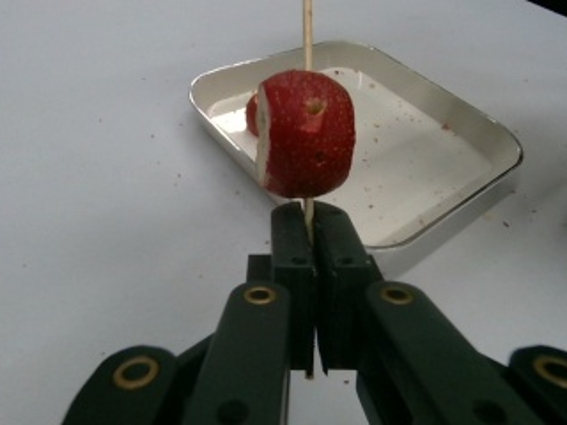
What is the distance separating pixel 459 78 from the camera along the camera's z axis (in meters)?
0.310

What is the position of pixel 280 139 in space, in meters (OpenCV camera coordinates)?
(-0.001, -0.014, 0.074)

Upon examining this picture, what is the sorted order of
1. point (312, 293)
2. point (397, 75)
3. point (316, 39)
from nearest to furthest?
point (312, 293), point (397, 75), point (316, 39)

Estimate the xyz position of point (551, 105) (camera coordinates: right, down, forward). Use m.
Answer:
(0.204, -0.082, 0.301)

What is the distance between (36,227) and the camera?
0.520 ft

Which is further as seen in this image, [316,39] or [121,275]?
[316,39]

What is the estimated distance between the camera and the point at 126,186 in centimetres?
18.2

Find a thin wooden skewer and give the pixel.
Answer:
(307, 36)

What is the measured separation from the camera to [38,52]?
0.813 ft

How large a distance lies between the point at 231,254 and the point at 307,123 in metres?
0.103

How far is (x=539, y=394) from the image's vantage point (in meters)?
0.053

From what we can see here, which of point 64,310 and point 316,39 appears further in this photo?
point 316,39

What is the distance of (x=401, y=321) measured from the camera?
62 millimetres

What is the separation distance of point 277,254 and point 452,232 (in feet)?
0.466

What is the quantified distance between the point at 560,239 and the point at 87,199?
9.24 inches

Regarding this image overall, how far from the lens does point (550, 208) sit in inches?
8.58

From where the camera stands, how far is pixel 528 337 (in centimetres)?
16.0

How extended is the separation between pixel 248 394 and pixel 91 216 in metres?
0.145
